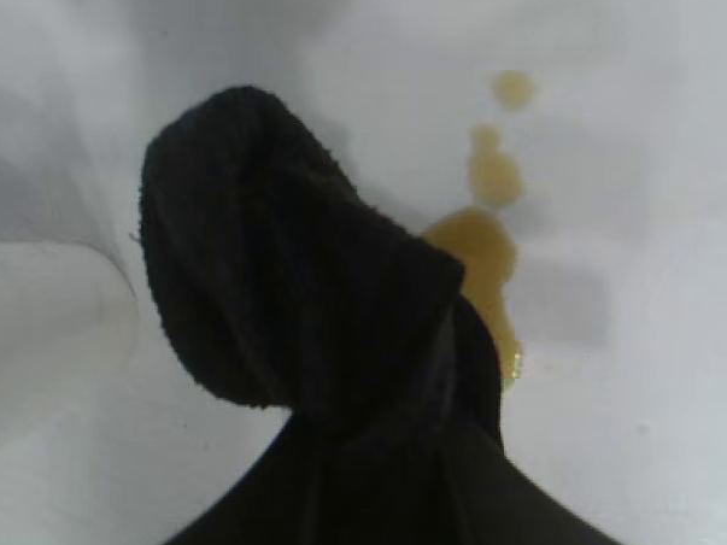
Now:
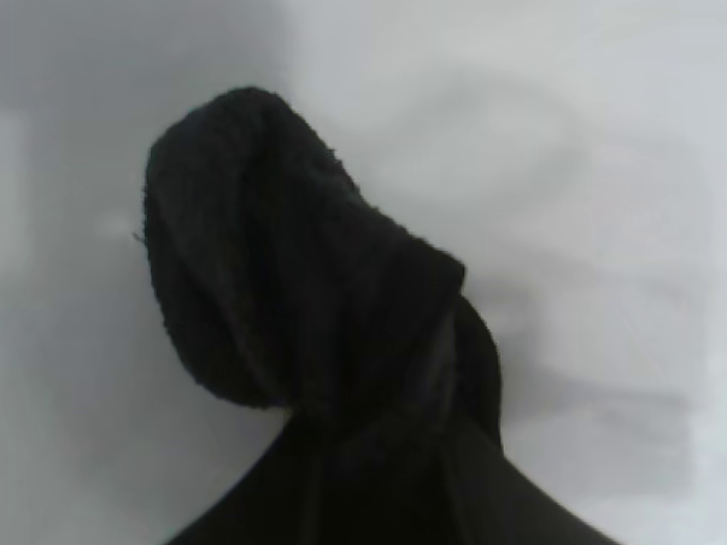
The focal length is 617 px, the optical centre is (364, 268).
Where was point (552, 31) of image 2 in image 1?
out of view
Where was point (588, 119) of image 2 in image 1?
out of view
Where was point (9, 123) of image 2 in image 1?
out of view
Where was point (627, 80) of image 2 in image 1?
out of view
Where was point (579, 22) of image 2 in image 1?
out of view
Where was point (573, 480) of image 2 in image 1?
[688, 241]
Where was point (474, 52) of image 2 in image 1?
out of view
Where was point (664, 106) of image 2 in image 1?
out of view
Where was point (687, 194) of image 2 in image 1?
out of view
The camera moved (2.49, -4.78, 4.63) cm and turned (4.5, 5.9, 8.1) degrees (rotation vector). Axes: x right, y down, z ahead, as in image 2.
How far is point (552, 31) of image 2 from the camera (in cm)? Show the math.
Same point in image 1: out of view, so can't triangulate
Depth by eye ≈ 12.8 cm
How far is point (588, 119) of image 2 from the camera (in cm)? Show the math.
Same point in image 1: out of view, so can't triangulate
Depth by eye ≈ 12.7 cm
